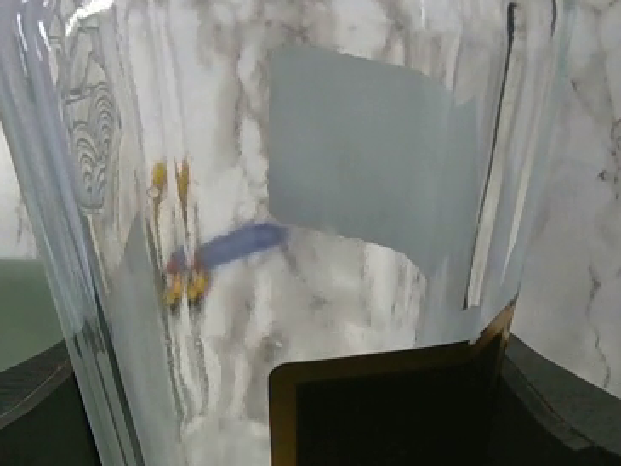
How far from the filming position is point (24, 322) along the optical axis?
1.499 feet

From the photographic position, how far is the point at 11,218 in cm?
57.7

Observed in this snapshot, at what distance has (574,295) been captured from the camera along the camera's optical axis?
0.801 feet

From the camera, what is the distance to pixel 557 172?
0.248 metres

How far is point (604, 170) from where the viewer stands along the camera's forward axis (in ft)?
0.774

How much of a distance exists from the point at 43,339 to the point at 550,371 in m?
0.433

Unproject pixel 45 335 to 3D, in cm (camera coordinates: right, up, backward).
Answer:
(-18.5, -7.2, -46.9)

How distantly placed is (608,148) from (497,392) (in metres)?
0.166

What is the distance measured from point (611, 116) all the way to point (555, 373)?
165mm

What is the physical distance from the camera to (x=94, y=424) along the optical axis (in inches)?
4.23

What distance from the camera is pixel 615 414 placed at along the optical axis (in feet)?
0.275

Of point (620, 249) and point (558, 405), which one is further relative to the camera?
point (620, 249)

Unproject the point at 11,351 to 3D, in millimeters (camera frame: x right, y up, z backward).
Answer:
(-200, -79, -448)

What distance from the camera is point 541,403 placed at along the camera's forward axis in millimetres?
88

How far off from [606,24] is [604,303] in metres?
0.100

